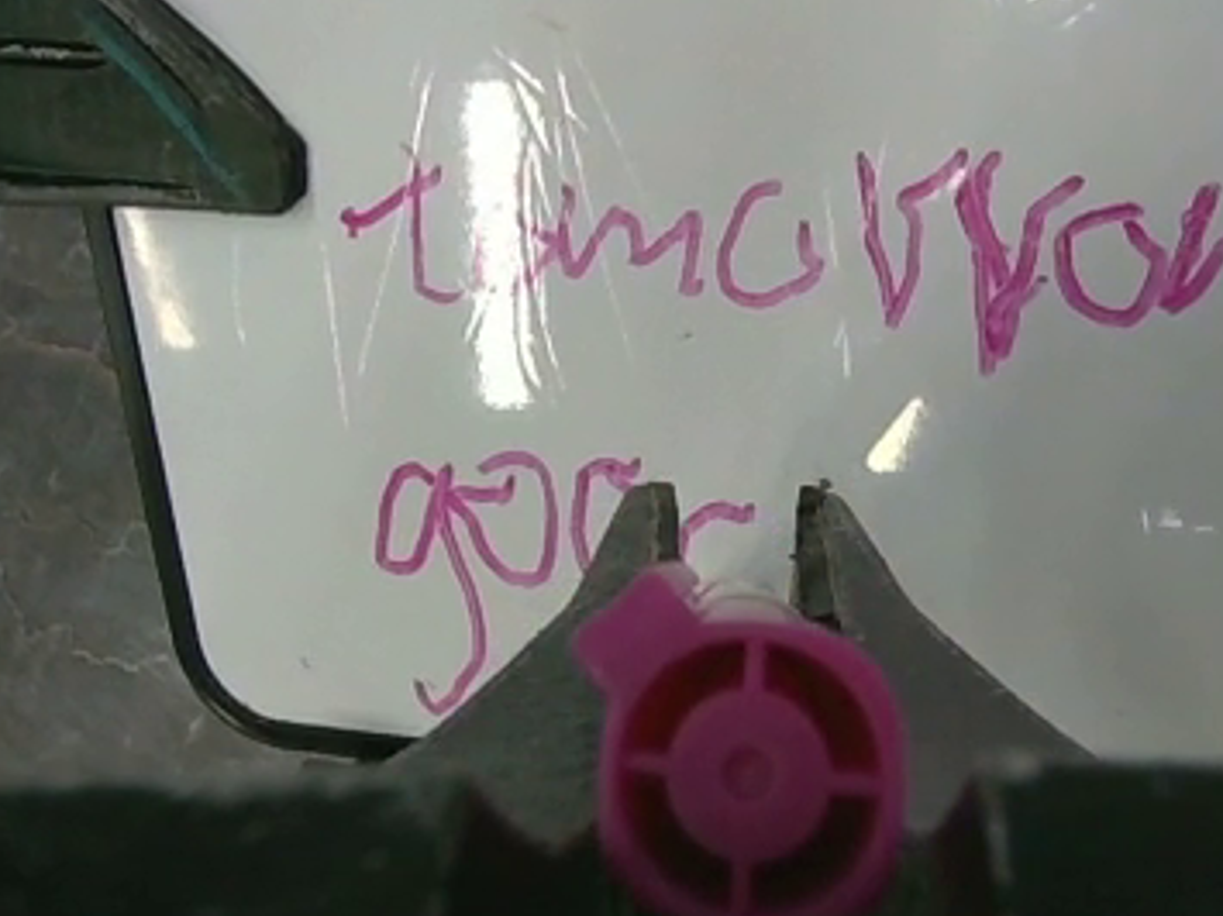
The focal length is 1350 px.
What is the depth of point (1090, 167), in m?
0.182
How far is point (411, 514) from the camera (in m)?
0.231
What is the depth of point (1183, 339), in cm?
18.3
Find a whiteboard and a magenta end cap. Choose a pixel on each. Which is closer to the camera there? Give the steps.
Whiteboard: pixel (1166, 67), depth ~ 17.5 cm
Magenta end cap: pixel (752, 776), depth ~ 6.2 cm
Depths: 6.2 < 17.5
Answer: magenta end cap
